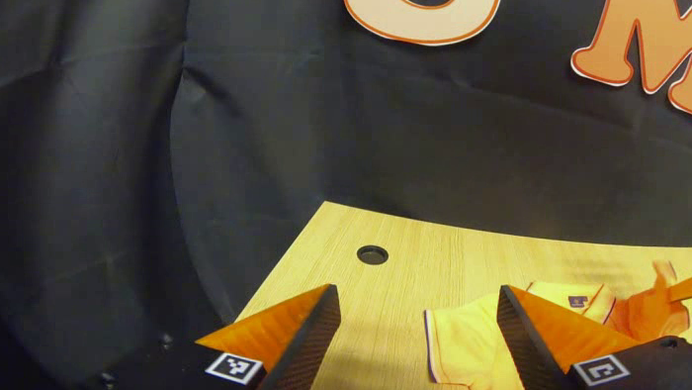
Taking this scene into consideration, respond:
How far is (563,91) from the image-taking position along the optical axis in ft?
1.342

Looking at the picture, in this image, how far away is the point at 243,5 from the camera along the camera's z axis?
48.6 centimetres

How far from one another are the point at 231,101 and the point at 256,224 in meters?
0.316

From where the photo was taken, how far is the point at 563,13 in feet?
1.082

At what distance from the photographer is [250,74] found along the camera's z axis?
55.9 centimetres

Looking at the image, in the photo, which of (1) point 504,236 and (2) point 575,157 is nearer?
(2) point 575,157

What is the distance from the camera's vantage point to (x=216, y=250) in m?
0.732

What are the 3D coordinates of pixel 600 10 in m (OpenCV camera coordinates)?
(0.390, -0.330, 0.294)

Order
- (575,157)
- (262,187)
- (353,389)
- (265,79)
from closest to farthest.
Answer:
(353,389) < (575,157) < (265,79) < (262,187)

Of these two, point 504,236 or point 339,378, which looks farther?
point 504,236

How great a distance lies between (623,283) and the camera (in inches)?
17.11

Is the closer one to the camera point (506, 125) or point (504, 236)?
point (506, 125)

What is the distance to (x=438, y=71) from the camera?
48.3 centimetres

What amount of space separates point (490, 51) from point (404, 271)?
0.451 meters

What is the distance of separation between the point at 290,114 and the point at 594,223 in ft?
2.294

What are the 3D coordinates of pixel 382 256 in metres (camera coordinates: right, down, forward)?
(0.062, 0.129, 0.567)

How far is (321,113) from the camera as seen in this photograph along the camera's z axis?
1.979 feet

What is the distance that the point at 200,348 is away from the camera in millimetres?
90

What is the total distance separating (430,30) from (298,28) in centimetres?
24.9

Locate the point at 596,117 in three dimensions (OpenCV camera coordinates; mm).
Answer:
(432, -145, 407)

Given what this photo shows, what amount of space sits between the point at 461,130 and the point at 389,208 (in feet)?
0.818

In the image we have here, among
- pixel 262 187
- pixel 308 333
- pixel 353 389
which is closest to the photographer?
pixel 308 333

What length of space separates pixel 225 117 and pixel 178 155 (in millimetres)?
150
